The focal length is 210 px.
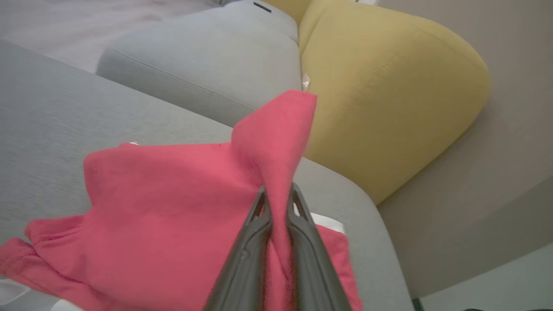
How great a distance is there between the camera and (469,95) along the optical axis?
42.4cm

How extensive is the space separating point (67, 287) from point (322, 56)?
3.002 ft

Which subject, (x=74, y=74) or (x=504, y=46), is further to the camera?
(x=504, y=46)

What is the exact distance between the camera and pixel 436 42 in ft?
1.287

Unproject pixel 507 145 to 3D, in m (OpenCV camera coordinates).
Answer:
(0.469, -0.056, 0.410)

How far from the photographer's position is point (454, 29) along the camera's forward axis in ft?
2.144

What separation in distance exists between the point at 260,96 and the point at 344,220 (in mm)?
409

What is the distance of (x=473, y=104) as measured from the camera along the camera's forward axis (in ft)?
1.425

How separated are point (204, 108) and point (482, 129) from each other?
661mm

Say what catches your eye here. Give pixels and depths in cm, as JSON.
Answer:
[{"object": "garment", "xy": [173, 207], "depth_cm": 13.6}, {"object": "peak", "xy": [276, 130], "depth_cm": 10.6}]

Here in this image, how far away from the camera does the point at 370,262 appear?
312 millimetres

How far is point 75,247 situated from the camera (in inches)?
5.63

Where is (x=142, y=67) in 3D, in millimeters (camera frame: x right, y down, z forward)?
(-322, -253, 501)

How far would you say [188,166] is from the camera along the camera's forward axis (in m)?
0.138

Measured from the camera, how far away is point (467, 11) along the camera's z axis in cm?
62.0

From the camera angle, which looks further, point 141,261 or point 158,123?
point 158,123

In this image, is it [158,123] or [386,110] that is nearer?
[158,123]

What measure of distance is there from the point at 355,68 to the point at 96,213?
20.41 inches
